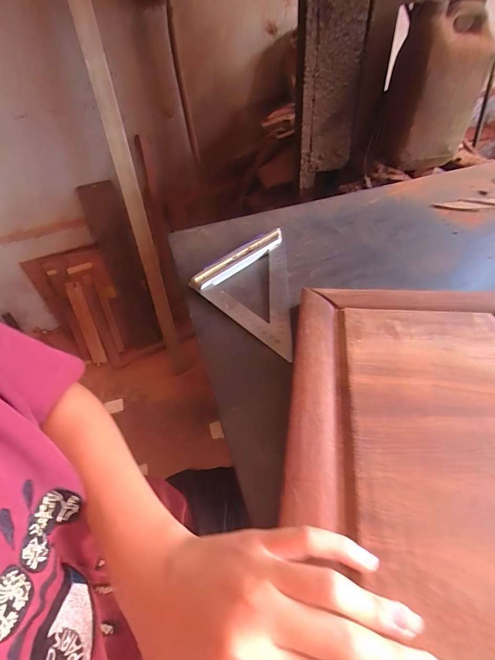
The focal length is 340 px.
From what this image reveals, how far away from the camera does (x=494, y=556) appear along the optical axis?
202 mm

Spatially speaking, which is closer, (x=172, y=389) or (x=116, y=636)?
(x=116, y=636)

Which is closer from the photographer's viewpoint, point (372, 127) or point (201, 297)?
point (201, 297)

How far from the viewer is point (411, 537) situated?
213 millimetres

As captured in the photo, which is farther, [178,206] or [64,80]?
[178,206]

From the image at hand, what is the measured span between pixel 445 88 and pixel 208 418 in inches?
44.74

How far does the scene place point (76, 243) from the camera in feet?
4.35

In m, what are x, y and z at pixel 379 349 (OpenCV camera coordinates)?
(0.128, 0.019, 0.334)

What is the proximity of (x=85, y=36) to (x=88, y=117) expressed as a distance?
0.787 ft

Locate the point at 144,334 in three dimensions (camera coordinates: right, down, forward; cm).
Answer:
(-51.5, 2.2, 172.0)

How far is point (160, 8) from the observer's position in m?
1.00

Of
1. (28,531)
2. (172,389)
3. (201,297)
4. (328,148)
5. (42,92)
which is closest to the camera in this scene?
(28,531)

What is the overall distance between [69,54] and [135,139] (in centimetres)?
28.2

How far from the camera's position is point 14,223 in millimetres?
1307

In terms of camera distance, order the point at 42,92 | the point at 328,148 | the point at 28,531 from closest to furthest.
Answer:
the point at 28,531 < the point at 328,148 < the point at 42,92

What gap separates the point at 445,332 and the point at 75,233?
134.0cm

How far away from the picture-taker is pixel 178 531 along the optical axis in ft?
0.79

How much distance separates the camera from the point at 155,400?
1.39 meters

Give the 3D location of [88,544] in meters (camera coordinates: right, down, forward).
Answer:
(-0.121, 0.164, 0.263)

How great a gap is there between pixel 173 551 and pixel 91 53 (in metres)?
1.14

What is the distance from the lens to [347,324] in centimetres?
36.6

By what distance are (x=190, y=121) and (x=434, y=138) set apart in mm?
849

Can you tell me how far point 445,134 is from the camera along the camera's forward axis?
2.593 ft
